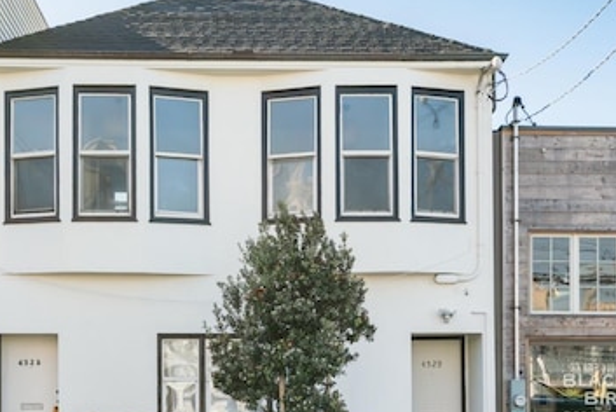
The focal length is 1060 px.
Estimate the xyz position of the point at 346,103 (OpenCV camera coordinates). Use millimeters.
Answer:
(523, -1398, 14565)

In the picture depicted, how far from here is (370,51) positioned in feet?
47.9

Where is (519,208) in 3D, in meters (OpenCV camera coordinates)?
(2.96, 0.04, 15.02)

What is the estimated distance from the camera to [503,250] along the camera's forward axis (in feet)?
48.9

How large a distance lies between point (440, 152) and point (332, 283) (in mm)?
4308

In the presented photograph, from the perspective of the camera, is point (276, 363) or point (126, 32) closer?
point (276, 363)

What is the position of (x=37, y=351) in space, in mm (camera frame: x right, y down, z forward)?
(-3827, 2062, 14848)

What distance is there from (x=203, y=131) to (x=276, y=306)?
14.6ft

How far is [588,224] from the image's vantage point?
49.3 ft

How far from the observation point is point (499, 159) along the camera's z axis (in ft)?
49.4

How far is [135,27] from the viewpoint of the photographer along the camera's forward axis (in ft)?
50.3

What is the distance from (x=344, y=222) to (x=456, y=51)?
2825 millimetres

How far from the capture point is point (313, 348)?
35.5ft

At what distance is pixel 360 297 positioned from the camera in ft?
36.8

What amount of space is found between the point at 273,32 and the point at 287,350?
5.83m

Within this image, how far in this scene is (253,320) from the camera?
10994 mm

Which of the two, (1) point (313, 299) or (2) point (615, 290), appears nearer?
(1) point (313, 299)

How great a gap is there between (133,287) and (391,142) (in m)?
4.04

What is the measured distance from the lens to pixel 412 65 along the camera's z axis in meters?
14.5

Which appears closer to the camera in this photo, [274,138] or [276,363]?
[276,363]

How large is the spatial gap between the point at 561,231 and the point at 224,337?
596cm
